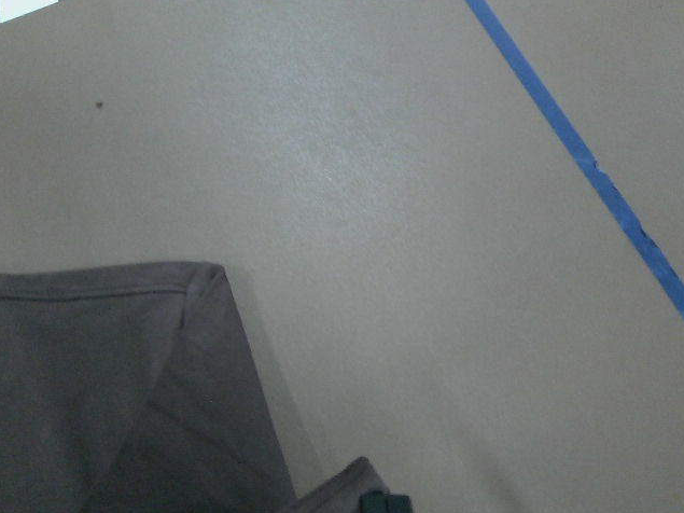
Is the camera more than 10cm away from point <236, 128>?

Yes

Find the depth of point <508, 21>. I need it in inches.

11.0

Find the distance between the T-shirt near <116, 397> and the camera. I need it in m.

0.221

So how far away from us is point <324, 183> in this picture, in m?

0.252

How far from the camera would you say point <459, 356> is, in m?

0.225

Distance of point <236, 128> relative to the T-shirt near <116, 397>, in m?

0.143

